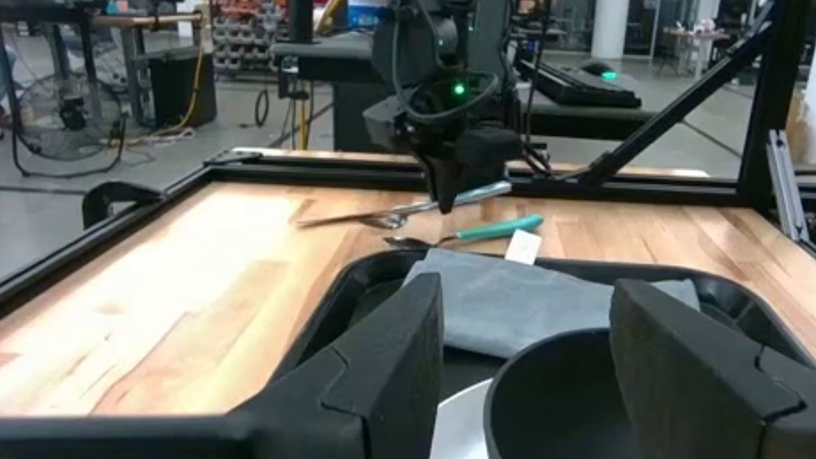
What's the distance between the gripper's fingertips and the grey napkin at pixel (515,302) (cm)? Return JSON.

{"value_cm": 37.1}

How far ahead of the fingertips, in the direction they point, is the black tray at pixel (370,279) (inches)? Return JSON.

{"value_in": 14.7}

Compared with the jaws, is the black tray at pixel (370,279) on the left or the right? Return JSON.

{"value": "left"}

